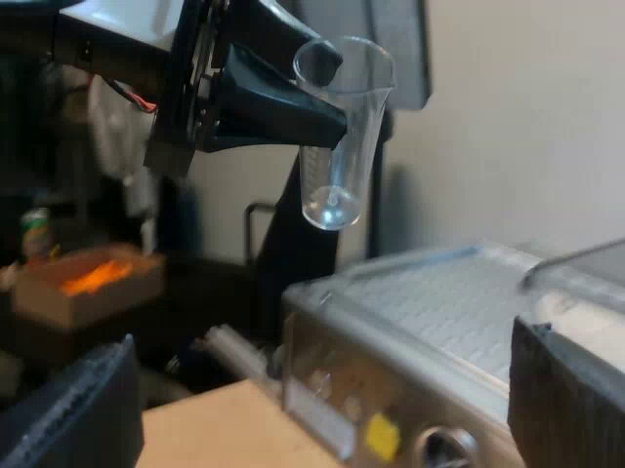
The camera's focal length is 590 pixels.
**Need depth of the espresso machine @ (430, 312) from the camera.**
15.1 inches.

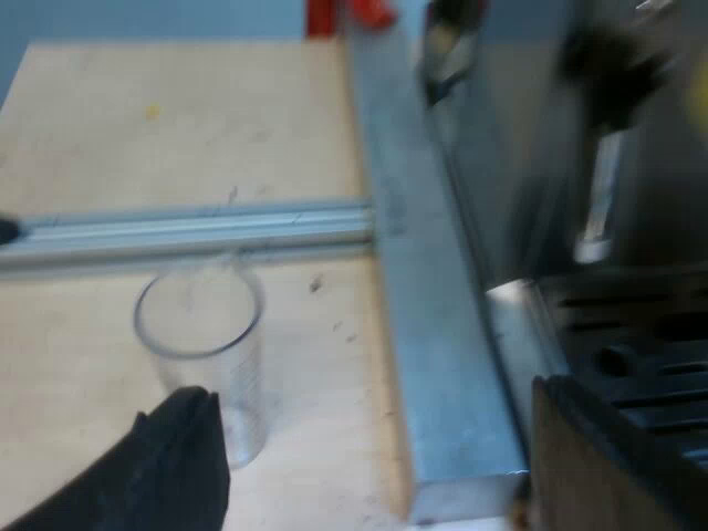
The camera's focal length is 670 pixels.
**Need depth of the espresso machine @ (620, 166) from the camera.**
12.5 inches.

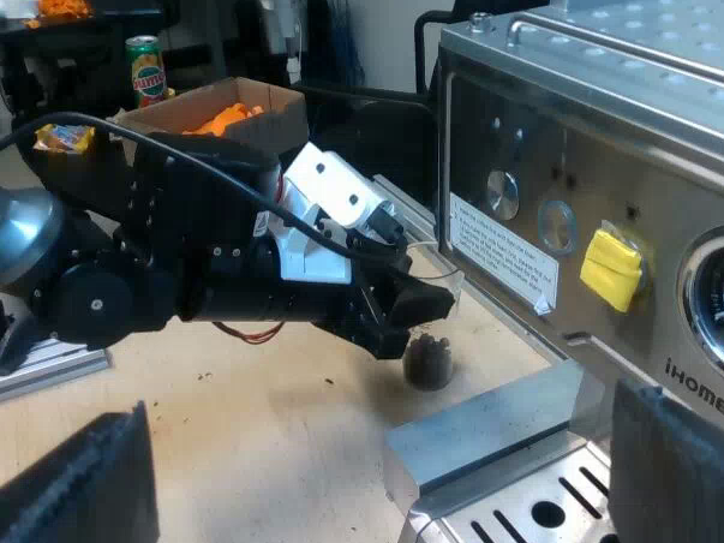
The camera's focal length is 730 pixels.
**Need depth of the espresso machine @ (557, 169) from the camera.**
9.7 inches.

